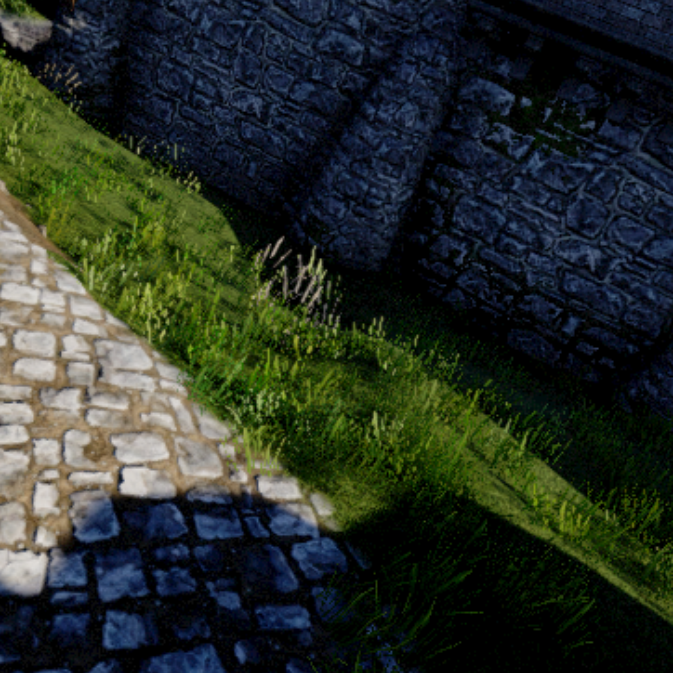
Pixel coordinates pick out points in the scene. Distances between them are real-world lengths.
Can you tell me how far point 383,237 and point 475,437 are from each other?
7.13 m

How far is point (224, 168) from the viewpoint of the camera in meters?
15.3

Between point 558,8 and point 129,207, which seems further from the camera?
point 558,8

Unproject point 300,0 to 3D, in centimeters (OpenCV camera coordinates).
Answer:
(-86, -768, 1304)

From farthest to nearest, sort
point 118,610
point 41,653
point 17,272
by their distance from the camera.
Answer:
point 17,272 → point 118,610 → point 41,653

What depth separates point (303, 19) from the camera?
43.3ft

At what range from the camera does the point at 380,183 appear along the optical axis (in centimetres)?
1293

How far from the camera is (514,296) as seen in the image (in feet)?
47.2

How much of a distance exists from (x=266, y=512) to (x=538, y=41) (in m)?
11.0

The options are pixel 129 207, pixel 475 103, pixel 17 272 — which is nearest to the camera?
pixel 17 272

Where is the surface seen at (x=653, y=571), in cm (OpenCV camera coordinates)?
(287, 215, 626)

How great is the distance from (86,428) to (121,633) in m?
1.53

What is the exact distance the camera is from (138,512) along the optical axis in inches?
154

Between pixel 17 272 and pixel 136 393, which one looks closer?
pixel 136 393

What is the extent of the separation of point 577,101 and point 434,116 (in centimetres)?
272

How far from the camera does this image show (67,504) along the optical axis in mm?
3680

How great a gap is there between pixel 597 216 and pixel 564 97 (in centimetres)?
256

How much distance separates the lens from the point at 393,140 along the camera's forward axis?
12.7m

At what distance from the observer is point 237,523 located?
4.28m

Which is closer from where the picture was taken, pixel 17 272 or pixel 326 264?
pixel 17 272

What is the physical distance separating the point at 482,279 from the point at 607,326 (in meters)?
2.72

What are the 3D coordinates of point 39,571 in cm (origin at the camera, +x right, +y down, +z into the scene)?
(-170, 134, 329)

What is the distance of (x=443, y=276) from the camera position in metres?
14.7
